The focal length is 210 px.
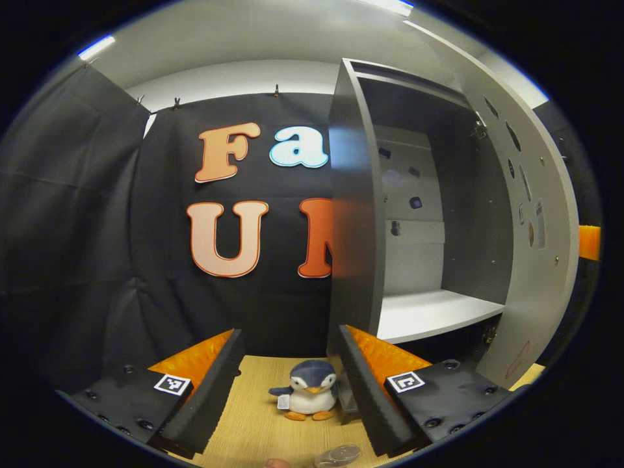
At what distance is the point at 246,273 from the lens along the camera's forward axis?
68.7cm

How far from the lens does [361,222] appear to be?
1.079ft

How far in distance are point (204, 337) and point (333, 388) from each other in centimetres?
59.0

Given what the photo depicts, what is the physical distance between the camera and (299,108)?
815 millimetres

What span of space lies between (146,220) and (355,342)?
0.912 meters

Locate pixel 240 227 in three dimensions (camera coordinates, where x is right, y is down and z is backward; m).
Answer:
(-0.254, -0.028, -0.705)

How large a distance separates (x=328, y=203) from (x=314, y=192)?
0.238 ft

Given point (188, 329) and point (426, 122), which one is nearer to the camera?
point (426, 122)

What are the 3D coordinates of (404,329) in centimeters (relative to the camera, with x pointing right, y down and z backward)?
(16.5, 18.4, -29.8)

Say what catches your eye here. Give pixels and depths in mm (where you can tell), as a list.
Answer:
- grey cabinet (352, 214): 382 mm
- wooden table (256, 422)
- small penguin plush (309, 389): 312 mm

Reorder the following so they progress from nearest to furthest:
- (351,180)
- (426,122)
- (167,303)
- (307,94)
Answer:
(351,180) → (426,122) → (167,303) → (307,94)

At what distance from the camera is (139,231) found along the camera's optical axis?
2.096ft

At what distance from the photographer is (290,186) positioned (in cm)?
73.5

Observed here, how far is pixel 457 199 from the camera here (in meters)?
0.508

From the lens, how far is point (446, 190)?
556 mm

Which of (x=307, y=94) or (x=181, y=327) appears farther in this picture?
(x=307, y=94)

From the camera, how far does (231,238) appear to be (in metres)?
0.699

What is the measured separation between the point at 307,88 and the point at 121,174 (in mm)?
1032
